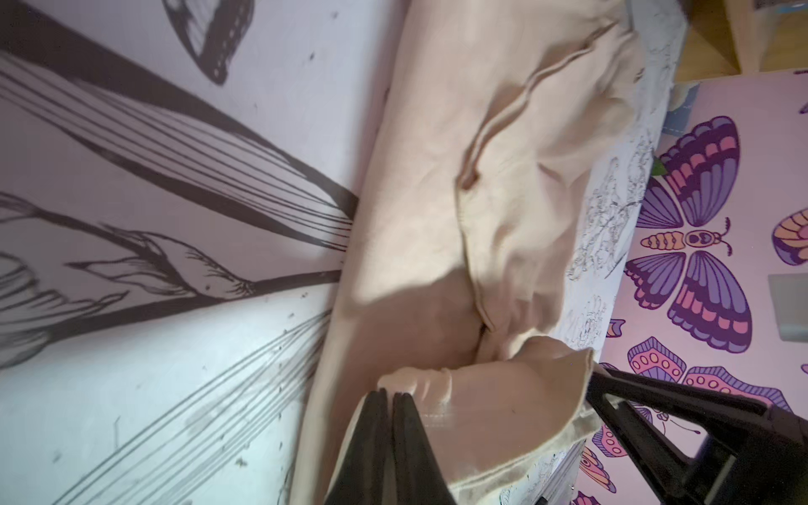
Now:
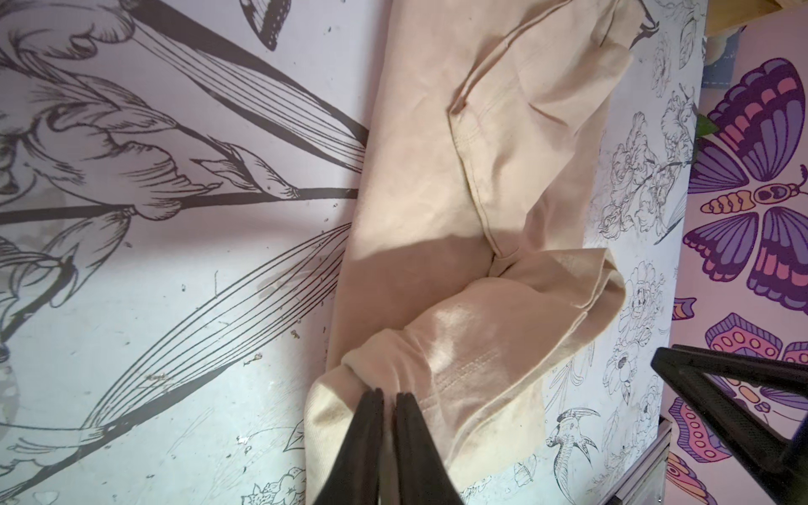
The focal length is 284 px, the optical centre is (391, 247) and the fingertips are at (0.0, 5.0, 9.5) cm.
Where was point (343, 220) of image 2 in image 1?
[314, 311]
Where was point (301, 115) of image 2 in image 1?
[261, 181]
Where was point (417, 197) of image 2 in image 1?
[411, 279]
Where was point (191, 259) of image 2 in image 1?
[71, 412]
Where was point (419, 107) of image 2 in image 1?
[424, 182]
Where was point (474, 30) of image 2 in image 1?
[490, 74]
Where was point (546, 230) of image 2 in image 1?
[531, 295]
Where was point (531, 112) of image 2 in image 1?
[538, 174]
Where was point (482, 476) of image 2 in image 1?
out of view
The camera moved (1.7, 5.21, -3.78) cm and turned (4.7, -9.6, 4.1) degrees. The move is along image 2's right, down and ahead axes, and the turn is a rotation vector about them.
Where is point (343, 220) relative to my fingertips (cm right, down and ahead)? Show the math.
Match in image 1: (314, 311)
Lens distortion: small
With the camera's turn undone = (314, 311) rotated by (-4.7, 9.6, -4.1) degrees = (368, 337)
Shift in y = 337 − 220 = 117 px
Pixels from centre = 337 − 247 = 90 px
Depth = (focal length × move down − pixels from centre × move ahead) ÷ shift = (284 × 5.21 − 90 × (-3.78)) ÷ 117 = (1479.64 − (-340.2)) ÷ 117 = 1819.84 ÷ 117 = 15.6 cm
Right of the camera = (x − centre x) × depth ÷ focal length = (343 − 391) × 15.6 ÷ 284 = -2.6 cm
Down from the camera = (y − centre y) × depth ÷ focal length = (220 − 247) × 15.6 ÷ 284 = -1.5 cm
From the fingertips = (right, down, depth) − fingertips = (-2.6, -1.5, 15.6) − (0.0, 5.0, 9.5) = (-2.6, -6.5, 6.1) cm
Between the fingers? no
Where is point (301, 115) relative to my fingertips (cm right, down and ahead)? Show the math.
Match in image 1: (261, 181)
Lens distortion: small
With the camera's turn undone = (261, 181) rotated by (-4.7, 9.6, -4.1) degrees = (313, 215)
Shift in y = 215 − 115 = 100 px
Pixels from centre = 215 − 247 = -32 px
Depth = (focal length × move down − pixels from centre × move ahead) ÷ shift = (284 × 5.21 − (-32) × (-3.78)) ÷ 100 = (1479.64 − 120.96) ÷ 100 = 1358.68 ÷ 100 = 13.6 cm
Right of the camera ≈ -4.3 cm
Down from the camera ≈ -5.9 cm
From the fingertips = (right, down, depth) − fingertips = (-4.3, -5.9, 13.6) − (0.0, 5.0, 9.5) = (-4.3, -10.9, 4.1) cm
Between the fingers? no
